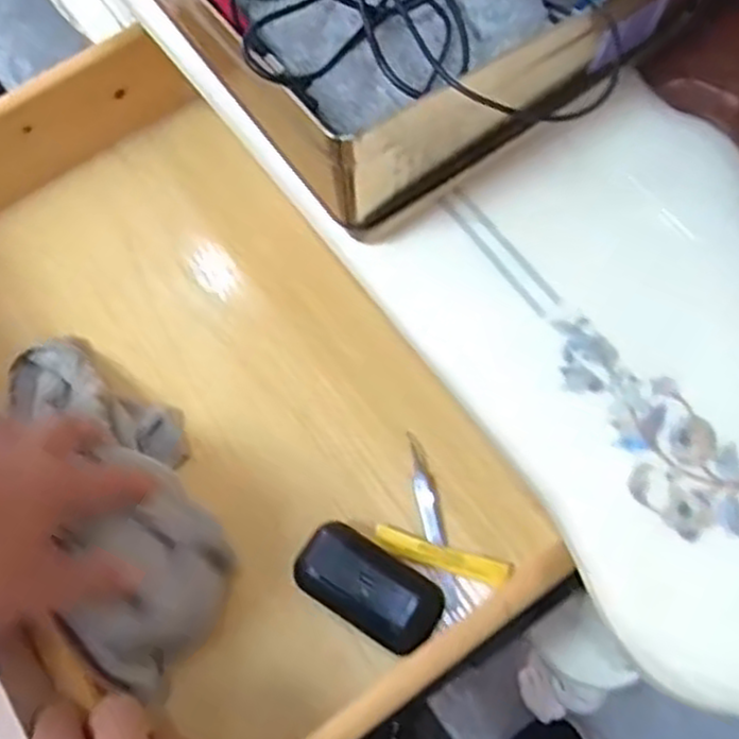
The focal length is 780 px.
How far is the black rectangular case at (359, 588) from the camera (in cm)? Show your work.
Opposite edges: (305, 544), (433, 631)
Actual span: about 9.4 cm
Span in the image = sqrt((433 - 305)^2 + (631 - 544)^2) = 155 px
Depth = focal length * actual span / span in the image = 780 * 9.4 / 155 = 47.3 cm
